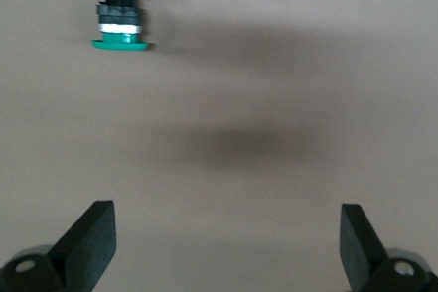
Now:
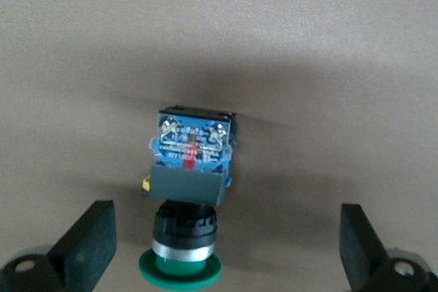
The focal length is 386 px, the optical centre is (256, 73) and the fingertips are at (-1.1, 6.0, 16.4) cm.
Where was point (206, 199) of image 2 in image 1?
out of view
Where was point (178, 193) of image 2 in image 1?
out of view
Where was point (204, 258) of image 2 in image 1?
[132, 32]
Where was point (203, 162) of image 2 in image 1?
out of view
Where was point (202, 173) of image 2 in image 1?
out of view
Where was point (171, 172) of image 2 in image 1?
out of view
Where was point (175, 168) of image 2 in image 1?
out of view
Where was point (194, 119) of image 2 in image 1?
out of view
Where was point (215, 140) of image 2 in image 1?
out of view
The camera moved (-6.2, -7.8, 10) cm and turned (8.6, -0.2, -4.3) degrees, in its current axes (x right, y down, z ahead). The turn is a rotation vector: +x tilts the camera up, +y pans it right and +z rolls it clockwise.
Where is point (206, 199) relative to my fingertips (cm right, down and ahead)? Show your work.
Match in image 1: out of view, so can't triangulate
Depth by eye: about 16.9 cm
Right of the camera = (x - centre x) * depth / focal length = (206 - 256) * 16.9 / 386 = -2.2 cm
Down from the camera = (y - centre y) * depth / focal length = (199 - 73) * 16.9 / 386 = 5.5 cm
Offset = (right, down, depth) - fingertips = (-2.2, 5.5, 16.9) - (-1.1, 6.0, 16.4) = (-1.1, -0.5, 0.5) cm
Is that point where the fingertips would close? maybe
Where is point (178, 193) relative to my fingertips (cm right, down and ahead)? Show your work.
Match in image 1: out of view, so can't triangulate
Depth by eye: about 16.9 cm
Right of the camera = (x - centre x) * depth / focal length = (178 - 256) * 16.9 / 386 = -3.4 cm
Down from the camera = (y - centre y) * depth / focal length = (193 - 73) * 16.9 / 386 = 5.3 cm
Offset = (right, down, depth) - fingertips = (-3.4, 5.3, 16.9) - (-1.1, 6.0, 16.4) = (-2.3, -0.7, 0.5) cm
Is that point where the fingertips would close? maybe
